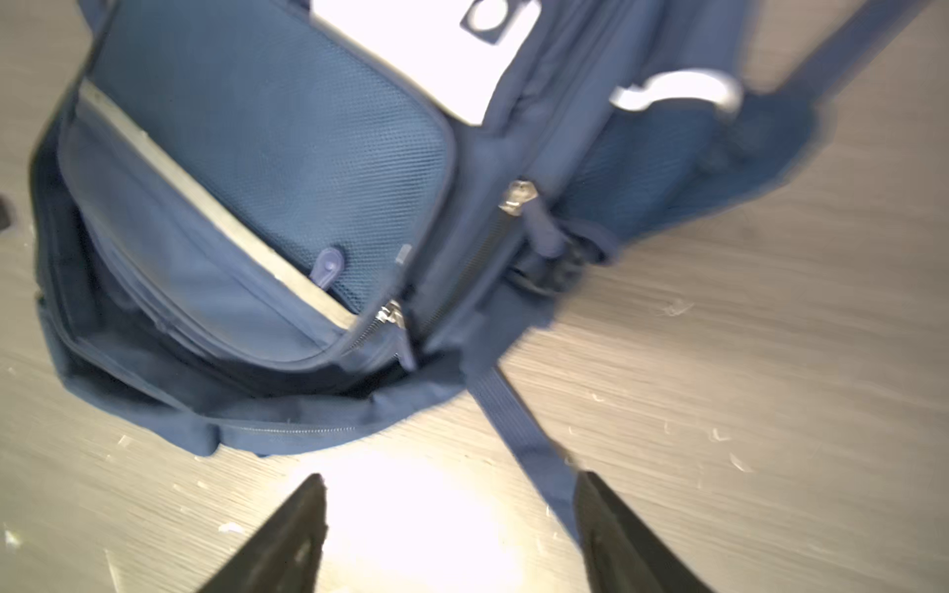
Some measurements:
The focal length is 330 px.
Q: am I lined up on the dark strap at [519, 437] to within 5 centimetres
Return a boolean.
A: false
Q: Along the gripper's pointing direction, how far is the fingertip plane from the dark strap at [519, 437] in centimetres?
A: 9.0 centimetres
